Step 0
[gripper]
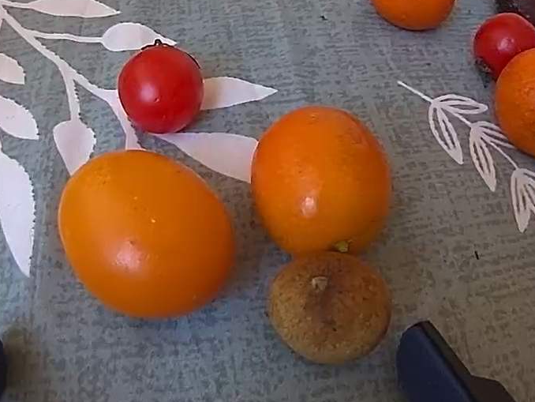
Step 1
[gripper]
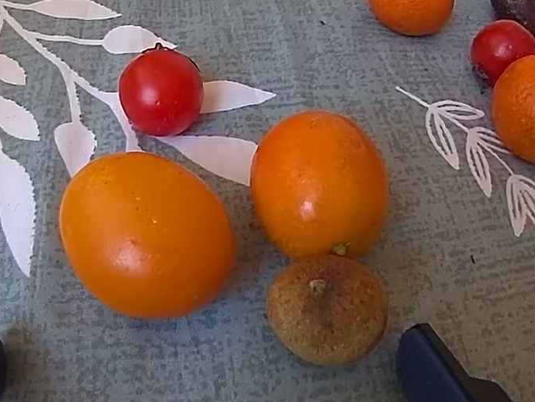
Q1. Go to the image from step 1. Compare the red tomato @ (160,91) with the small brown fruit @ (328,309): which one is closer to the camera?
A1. the small brown fruit

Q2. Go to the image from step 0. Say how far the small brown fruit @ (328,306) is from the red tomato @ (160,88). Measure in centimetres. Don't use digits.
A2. eight centimetres

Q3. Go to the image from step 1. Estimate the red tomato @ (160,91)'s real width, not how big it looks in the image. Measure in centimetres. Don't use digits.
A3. three centimetres

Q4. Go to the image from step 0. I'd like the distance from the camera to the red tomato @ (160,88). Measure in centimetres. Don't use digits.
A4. fourteen centimetres

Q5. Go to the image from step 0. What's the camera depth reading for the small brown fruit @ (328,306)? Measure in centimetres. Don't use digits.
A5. ten centimetres

